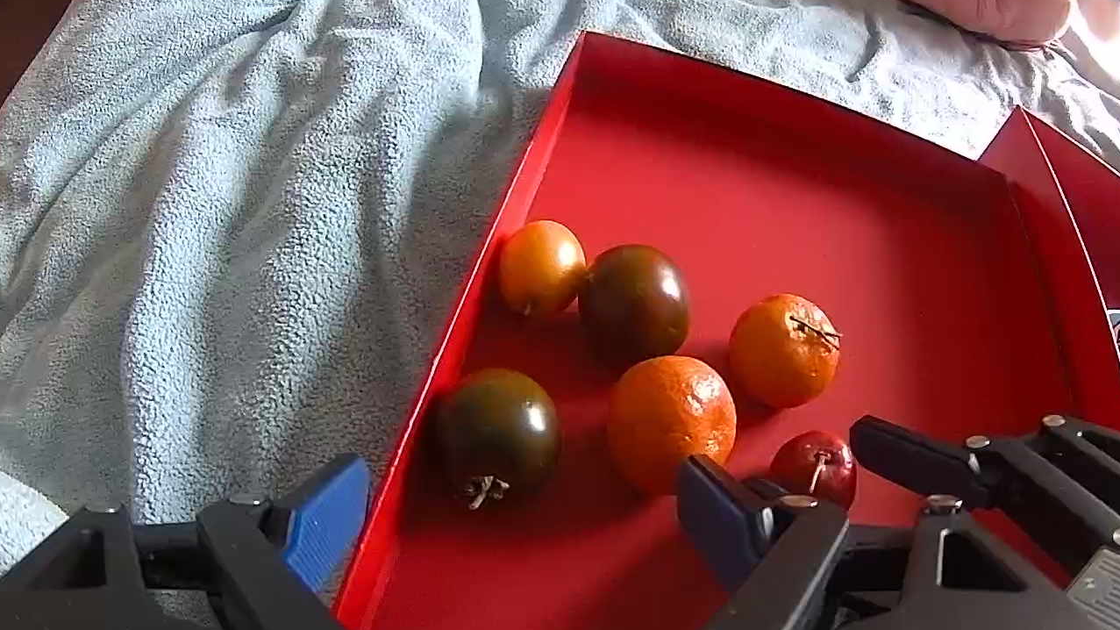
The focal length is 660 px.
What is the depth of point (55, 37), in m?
0.336
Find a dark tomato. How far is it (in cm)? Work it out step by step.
Location: (498, 435)
Edges: (479, 371), (514, 493)
Size in pixels = √((514 − 479)² + (493 − 371)²) = 127 px
Actual size ≈ 3.6 cm
Distance from the camera = focal length × actual size ÷ size in pixels = 660 × 3.6 ÷ 127 = 18.7 cm
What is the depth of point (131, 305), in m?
0.220
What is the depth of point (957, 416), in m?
0.231
